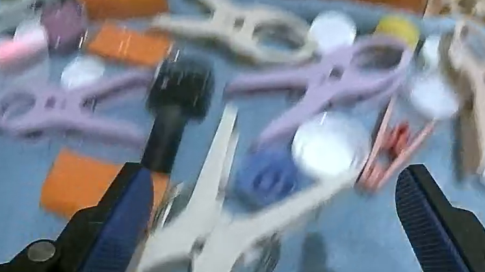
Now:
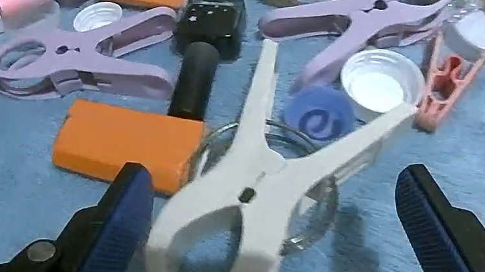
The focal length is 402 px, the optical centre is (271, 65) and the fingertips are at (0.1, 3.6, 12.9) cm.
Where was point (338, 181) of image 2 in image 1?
[281, 236]
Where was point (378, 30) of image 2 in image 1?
[331, 97]
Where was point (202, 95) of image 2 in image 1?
[169, 153]
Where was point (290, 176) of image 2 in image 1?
[239, 229]
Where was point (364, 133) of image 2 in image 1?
[308, 195]
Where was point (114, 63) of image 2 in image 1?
[95, 121]
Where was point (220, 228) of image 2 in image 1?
[176, 271]
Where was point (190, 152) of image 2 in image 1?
[157, 203]
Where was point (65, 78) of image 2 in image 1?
[53, 132]
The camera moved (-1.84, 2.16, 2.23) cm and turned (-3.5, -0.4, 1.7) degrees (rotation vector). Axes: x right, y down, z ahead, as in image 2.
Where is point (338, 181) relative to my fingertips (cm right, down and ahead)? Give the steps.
Match in image 1: (281, 236)
Lens distortion: large, but it mostly cancels out here
Without the rotation = (281, 236) rotated by (3.5, 0.4, -1.7) degrees = (288, 207)
Parallax in x = 288 - 338 = -50 px
Pixels from centre = 288 - 271 = 17 px
Depth = (focal length · move right - pixels from centre · move ahead) / parallax = (402 · (-1.84) - 17 · 2.23) / (-50) = (-739.68 - 37.91) / (-50) = -777.59 / (-50) = 15.6 cm
Right of the camera ≈ 2.7 cm
Down from the camera ≈ 4.7 cm
Offset = (right, down, depth) - fingertips = (2.7, 4.7, 15.6) - (0.1, 3.6, 12.9) = (2.6, 1.1, 2.7) cm
If I closed now, would that point be between the fingertips? no
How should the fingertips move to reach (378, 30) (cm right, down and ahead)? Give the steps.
Match in image 1: (331, 97)
Lens distortion: small
Without the rotation = (331, 97) rotated by (3.5, 0.4, -1.7) degrees = (334, 71)
Parallax in x = 334 - 378 = -44 px
Pixels from centre = 334 - 271 = 63 px
Depth = (focal length · move right - pixels from centre · move ahead) / parallax = (402 · (-1.84) - 63 · 2.23) / (-44) = (-739.68 - 140.49) / (-44) = -880.17 / (-44) = 20.0 cm
Right of the camera = (x - centre x) · depth / focal length = (378 - 271) · 20.0 / 402 = 5.3 cm
Down from the camera = (y - centre y) · depth / focal length = (30 - 65) · 20.0 / 402 = -1.7 cm
Offset = (right, down, depth) - fingertips = (5.3, -1.7, 20.0) - (0.1, 3.6, 12.9) = (5.2, -5.3, 7.1) cm
If I closed now, would that point be between the fingertips? no
